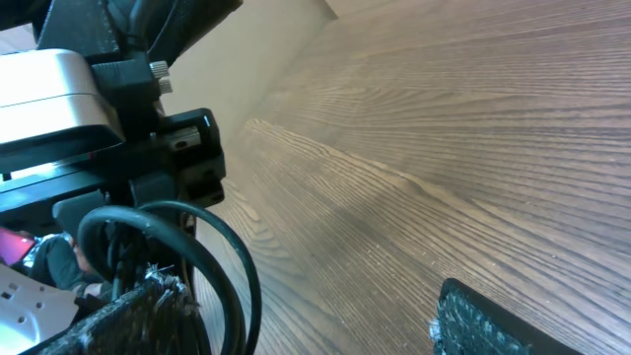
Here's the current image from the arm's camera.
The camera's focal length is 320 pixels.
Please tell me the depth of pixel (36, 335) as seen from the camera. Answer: Roughly 31.6 centimeters.
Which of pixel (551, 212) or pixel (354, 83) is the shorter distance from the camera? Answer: Pixel (551, 212) is closer to the camera.
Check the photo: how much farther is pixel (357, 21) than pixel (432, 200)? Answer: 48.0 centimeters.
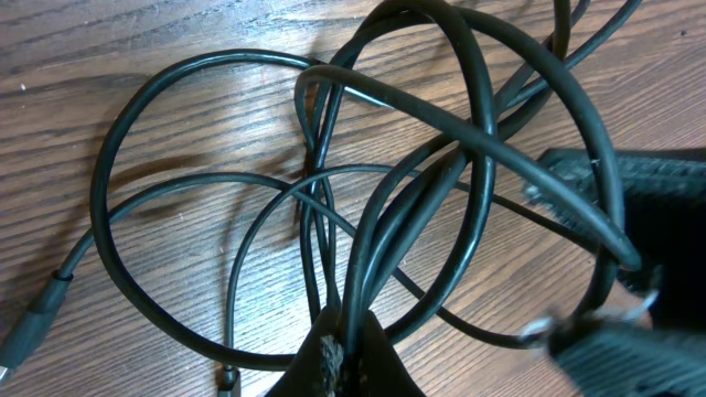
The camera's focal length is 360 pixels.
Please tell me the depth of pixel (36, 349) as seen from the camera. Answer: Roughly 14.0 centimeters.
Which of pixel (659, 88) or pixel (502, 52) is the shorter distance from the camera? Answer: Pixel (502, 52) is closer to the camera.
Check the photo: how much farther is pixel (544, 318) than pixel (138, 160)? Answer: 13.9 centimeters.
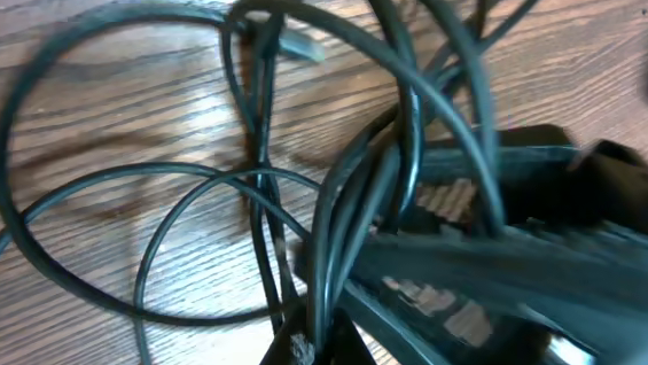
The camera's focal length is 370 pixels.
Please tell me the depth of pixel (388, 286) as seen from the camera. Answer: Roughly 10.0 centimeters.
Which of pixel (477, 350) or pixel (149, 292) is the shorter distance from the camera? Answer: Pixel (477, 350) is closer to the camera.
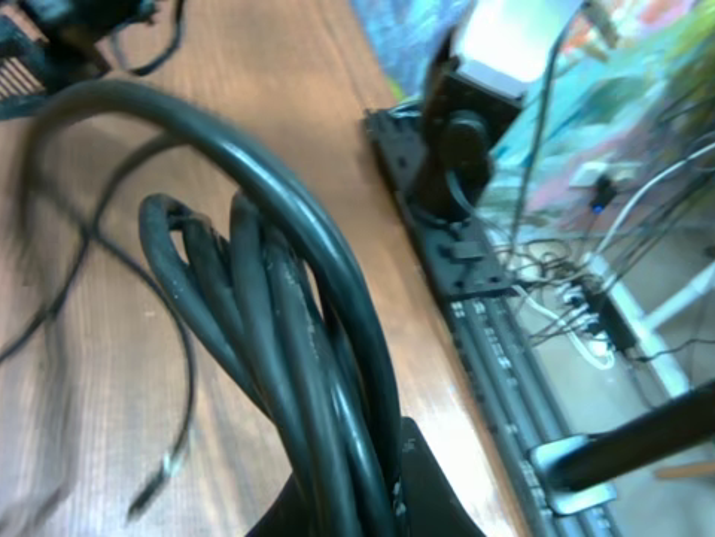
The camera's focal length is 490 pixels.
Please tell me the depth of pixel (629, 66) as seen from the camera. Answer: Roughly 116.0 centimeters.
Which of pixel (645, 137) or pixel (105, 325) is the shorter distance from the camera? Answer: Pixel (105, 325) is closer to the camera.
